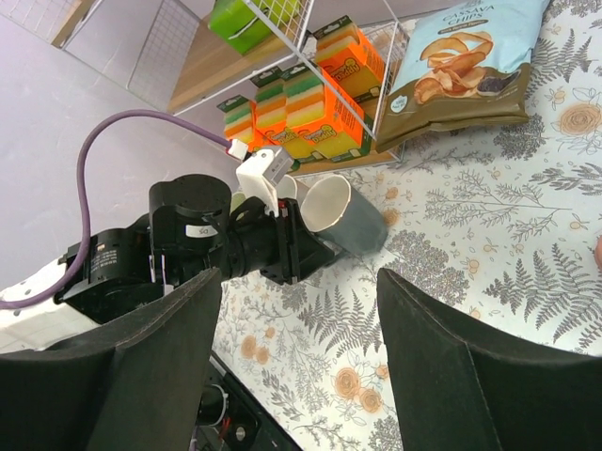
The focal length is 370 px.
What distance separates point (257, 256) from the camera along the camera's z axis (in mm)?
397

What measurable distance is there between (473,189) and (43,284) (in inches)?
19.11

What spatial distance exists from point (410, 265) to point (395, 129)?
7.14 inches

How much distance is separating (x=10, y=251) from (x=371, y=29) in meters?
0.780

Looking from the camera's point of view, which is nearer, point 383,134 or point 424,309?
point 424,309

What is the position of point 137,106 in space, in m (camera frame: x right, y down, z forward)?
(-0.319, -0.240, 0.715)

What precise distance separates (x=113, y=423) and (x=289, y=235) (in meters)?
0.351

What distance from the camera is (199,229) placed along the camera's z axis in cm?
32.5

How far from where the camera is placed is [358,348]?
50.4 centimetres

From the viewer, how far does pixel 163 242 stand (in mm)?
328

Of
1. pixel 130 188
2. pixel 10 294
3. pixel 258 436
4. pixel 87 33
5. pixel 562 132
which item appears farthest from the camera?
pixel 130 188

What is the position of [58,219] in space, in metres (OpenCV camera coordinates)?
(-0.451, -0.019, 0.680)

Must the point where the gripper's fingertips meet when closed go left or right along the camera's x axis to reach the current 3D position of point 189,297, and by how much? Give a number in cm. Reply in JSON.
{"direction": "left", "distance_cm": 3.2}

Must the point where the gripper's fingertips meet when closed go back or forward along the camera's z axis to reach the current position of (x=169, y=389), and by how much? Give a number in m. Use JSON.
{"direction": "back", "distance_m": 0.056}

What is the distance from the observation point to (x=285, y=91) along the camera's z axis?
556 millimetres

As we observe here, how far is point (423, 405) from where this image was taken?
93mm

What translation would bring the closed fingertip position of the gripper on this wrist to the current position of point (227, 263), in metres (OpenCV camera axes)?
(-0.074, 0.015, 0.225)

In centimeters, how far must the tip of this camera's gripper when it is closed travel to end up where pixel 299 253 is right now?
29.2

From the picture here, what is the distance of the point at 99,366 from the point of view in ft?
0.201

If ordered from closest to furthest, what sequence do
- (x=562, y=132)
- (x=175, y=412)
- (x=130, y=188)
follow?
(x=175, y=412) < (x=562, y=132) < (x=130, y=188)

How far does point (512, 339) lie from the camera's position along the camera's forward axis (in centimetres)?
7.8

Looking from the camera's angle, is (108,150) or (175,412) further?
(108,150)

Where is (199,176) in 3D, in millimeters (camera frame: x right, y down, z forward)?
(-93, -49, 340)

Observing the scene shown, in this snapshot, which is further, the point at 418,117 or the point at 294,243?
the point at 418,117

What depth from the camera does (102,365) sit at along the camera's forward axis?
62mm

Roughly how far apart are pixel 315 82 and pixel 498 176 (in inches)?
10.74

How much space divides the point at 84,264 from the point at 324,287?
0.346 m
